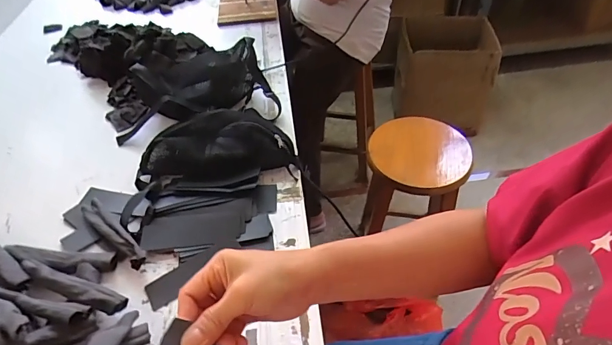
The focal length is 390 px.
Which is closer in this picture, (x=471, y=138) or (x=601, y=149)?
(x=601, y=149)

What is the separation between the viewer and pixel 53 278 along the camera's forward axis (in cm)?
55.4

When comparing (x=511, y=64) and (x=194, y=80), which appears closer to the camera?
(x=194, y=80)

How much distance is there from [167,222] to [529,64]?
220.1cm

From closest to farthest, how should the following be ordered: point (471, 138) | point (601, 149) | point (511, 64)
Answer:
1. point (601, 149)
2. point (471, 138)
3. point (511, 64)

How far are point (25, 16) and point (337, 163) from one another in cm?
122.3

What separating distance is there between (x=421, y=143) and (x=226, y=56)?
0.604m

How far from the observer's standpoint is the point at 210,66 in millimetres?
851

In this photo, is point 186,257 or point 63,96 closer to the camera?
point 186,257

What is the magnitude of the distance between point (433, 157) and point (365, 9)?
46.4 cm

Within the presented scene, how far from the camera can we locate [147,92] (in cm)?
81.4

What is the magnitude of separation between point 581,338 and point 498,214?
6.87 inches

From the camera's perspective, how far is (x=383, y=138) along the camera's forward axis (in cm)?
110.7

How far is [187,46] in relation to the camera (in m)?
0.944

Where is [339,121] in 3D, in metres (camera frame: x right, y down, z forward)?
(0.165, -0.255, 1.936)

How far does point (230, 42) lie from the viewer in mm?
1224

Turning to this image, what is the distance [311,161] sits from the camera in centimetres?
169.4

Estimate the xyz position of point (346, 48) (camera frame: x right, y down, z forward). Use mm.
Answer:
(119, -365, 1150)

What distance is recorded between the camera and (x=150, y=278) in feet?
1.951

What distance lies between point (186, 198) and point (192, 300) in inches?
14.23

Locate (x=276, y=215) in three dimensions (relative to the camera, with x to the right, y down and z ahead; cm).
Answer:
(-5.0, 7.3, 66.3)

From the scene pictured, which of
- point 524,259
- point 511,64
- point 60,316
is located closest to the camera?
point 524,259

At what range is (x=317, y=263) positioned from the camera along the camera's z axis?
34.5cm
